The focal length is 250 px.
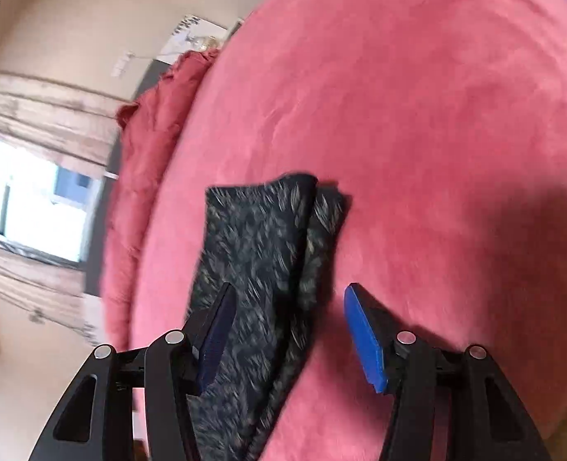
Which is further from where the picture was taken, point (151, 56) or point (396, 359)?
point (151, 56)

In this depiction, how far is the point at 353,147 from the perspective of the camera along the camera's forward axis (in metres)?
0.14

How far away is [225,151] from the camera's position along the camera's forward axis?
334 mm

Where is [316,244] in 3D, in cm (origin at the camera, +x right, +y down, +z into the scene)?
(1.7, 0.7, 13.3)

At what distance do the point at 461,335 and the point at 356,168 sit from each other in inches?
3.93

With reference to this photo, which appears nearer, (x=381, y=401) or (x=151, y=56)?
(x=381, y=401)

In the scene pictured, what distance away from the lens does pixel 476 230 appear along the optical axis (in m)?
0.07

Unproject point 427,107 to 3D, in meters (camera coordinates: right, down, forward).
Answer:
(0.070, -0.061, 0.100)

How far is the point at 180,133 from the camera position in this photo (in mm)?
1017

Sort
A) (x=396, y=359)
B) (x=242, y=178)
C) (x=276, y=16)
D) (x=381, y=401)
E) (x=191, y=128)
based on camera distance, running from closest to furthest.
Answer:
(x=396, y=359) → (x=381, y=401) → (x=242, y=178) → (x=276, y=16) → (x=191, y=128)

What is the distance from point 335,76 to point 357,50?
28 mm

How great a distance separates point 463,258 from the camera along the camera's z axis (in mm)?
78

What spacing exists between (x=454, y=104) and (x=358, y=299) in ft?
0.33

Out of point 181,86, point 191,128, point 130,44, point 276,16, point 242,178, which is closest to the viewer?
point 242,178

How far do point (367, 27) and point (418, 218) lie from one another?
0.17m

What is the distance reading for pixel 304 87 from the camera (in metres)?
0.20

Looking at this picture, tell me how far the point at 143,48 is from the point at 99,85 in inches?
18.04

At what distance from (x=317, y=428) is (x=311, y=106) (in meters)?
0.22

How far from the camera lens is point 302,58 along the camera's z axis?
0.22 metres

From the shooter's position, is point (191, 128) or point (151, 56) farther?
point (151, 56)

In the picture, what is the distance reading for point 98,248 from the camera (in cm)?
153.0

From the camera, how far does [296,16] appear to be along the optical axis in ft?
0.93

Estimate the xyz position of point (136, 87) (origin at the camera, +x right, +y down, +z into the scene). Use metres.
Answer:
(-1.152, -1.095, 1.506)
